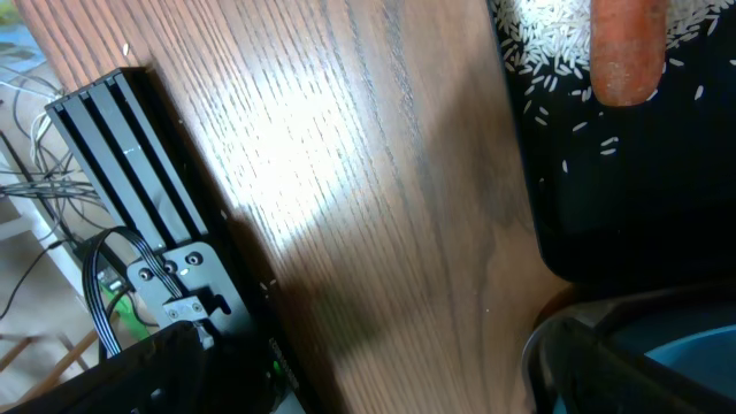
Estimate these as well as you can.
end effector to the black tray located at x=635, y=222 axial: 11.3 cm.
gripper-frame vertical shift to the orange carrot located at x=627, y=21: Up: 7.4 cm.
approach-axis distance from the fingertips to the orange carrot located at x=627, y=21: 10.4 cm.
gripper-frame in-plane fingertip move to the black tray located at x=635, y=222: Right: 14.9 cm, down: 2.7 cm.
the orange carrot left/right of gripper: Right.
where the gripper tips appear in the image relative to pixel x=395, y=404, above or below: Above.
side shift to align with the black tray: Right: 14.9 cm.
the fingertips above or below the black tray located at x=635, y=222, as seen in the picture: Below.
